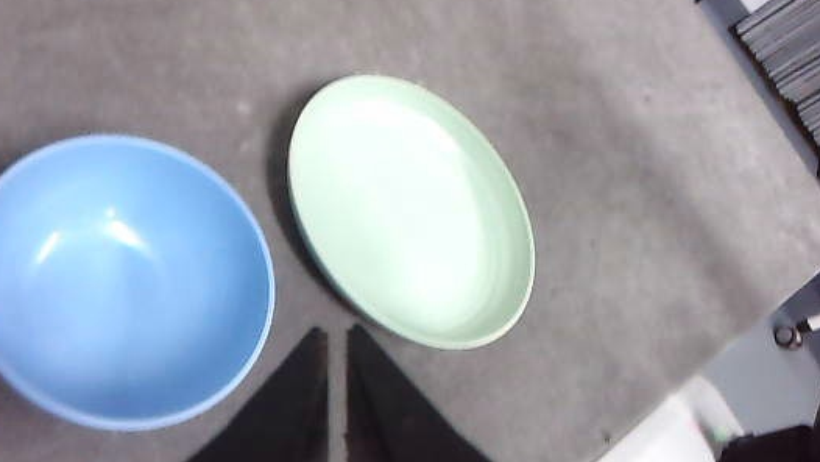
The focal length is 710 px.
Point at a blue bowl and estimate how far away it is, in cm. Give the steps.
Location: (117, 286)
Edge pixels: (116, 136), (116, 428)
Apparent size = 428 - 136 = 292 px
Physical size ≈ 13.8 cm
Distance = focal length · physical size / apparent size = 710 · 13.8 / 292 = 33.6 cm
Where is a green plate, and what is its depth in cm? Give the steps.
Location: (409, 206)
Edge pixels: (326, 86), (494, 337)
Apparent size = √((494 - 326)² + (337 - 86)²) = 302 px
Physical size ≈ 19.8 cm
Distance = focal length · physical size / apparent size = 710 · 19.8 / 302 = 46.5 cm
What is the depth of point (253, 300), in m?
0.364
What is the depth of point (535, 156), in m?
0.615
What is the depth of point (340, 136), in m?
0.489
